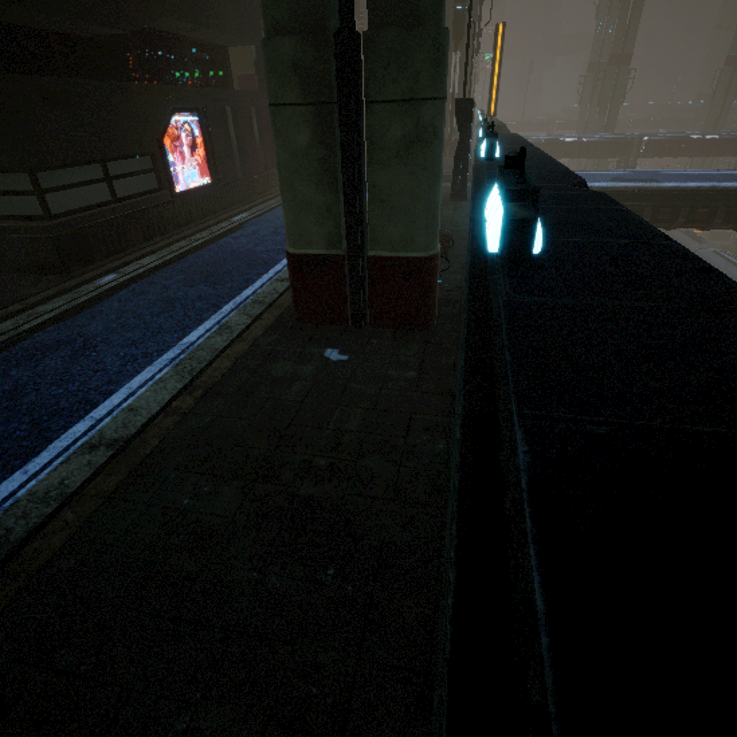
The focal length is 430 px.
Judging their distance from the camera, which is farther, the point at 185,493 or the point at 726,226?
the point at 726,226

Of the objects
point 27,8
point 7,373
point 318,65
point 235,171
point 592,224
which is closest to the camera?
point 592,224

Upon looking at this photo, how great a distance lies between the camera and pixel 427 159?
5.21m

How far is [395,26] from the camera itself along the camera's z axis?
15.3 feet

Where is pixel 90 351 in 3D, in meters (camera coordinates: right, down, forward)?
(-3.97, -0.25, 6.17)

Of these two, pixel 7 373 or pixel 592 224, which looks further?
pixel 7 373

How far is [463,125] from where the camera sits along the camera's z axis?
13786mm

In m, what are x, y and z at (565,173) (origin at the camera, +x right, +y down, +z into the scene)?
(2.66, -2.62, 5.81)

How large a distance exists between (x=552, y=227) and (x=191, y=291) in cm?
677

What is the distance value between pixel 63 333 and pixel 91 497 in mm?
4135

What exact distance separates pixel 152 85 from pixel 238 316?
8.29 metres

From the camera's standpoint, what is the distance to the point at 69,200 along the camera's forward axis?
9447mm

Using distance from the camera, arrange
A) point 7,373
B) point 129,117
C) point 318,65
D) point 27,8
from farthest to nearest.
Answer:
point 129,117 → point 27,8 → point 7,373 → point 318,65

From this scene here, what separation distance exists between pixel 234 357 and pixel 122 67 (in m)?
11.2

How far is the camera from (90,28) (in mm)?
9800

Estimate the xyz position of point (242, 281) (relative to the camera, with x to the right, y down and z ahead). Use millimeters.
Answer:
(-2498, -1725, 8554)

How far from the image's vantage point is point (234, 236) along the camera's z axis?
11.7 m

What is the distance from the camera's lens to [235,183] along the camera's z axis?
50.2 ft

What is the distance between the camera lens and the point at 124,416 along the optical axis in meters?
4.77

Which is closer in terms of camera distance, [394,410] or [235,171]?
[394,410]

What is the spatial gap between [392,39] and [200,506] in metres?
5.13

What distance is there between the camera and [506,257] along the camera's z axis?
2496mm

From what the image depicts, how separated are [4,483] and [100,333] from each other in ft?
10.7
